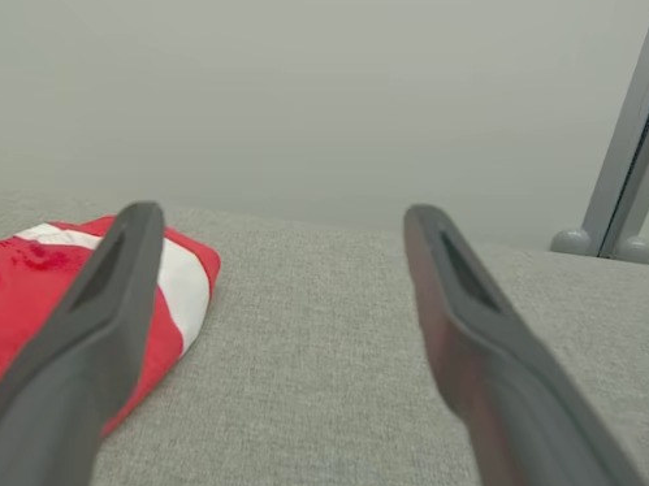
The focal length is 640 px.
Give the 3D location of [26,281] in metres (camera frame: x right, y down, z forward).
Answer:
(-0.126, 0.016, 0.269)

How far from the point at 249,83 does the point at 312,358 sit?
43.5 centimetres

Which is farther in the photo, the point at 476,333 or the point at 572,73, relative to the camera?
the point at 572,73

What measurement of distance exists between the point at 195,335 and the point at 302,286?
0.247 ft

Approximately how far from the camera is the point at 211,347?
297mm

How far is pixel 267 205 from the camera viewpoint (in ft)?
2.42

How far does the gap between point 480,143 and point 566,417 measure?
0.64m

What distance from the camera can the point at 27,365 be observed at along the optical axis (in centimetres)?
7.4

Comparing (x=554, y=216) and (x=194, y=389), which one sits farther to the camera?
(x=554, y=216)

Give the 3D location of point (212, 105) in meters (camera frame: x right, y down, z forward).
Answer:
(-0.121, -0.149, 0.681)

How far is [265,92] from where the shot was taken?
0.67 m

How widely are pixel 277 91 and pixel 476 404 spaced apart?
0.62 meters

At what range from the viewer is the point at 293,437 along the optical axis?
25.7cm

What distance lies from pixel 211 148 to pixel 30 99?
0.696 ft

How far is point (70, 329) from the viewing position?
79 mm

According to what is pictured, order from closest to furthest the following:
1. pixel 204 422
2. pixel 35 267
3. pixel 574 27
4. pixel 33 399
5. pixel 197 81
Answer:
pixel 33 399
pixel 204 422
pixel 35 267
pixel 574 27
pixel 197 81

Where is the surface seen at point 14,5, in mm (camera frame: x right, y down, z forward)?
(-327, -250, 640)

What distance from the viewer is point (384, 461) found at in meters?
0.25

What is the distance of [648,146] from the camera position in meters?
0.67

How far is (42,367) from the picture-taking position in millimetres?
74

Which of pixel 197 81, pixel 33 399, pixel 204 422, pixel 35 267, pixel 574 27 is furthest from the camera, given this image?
pixel 197 81

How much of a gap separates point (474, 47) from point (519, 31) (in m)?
0.04
